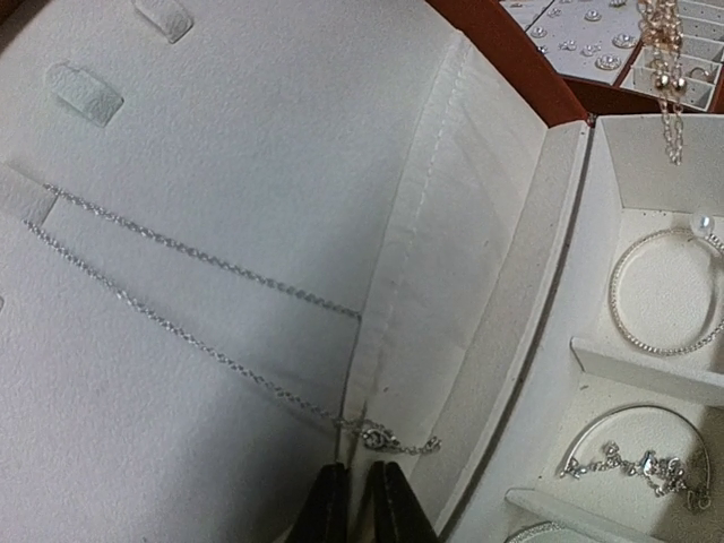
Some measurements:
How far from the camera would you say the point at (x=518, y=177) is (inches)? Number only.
4.8
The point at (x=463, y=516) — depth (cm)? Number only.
9.2
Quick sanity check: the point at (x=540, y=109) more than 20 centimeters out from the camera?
Nope.
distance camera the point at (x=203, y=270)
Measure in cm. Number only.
7.6
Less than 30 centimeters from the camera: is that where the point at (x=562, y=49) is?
Yep.
